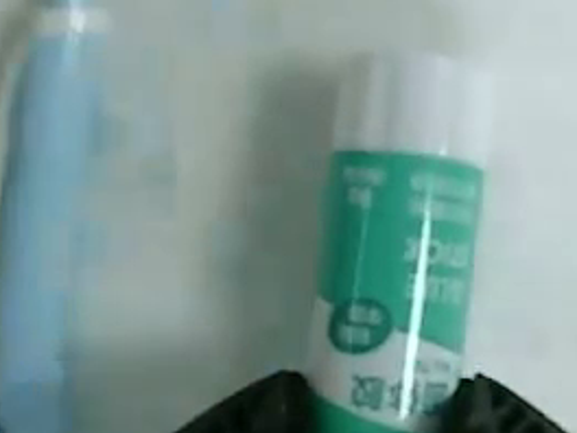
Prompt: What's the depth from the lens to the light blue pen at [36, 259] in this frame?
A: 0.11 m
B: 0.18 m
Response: B

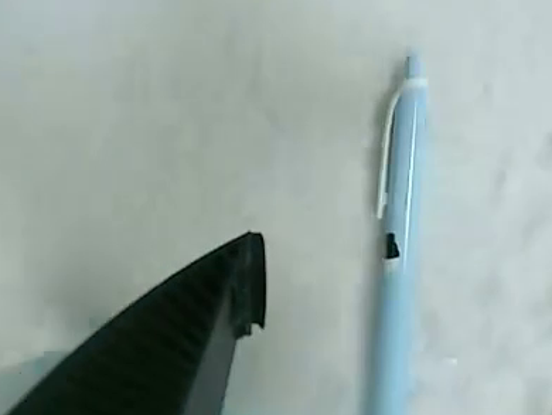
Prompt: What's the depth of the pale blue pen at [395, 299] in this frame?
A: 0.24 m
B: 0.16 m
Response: A

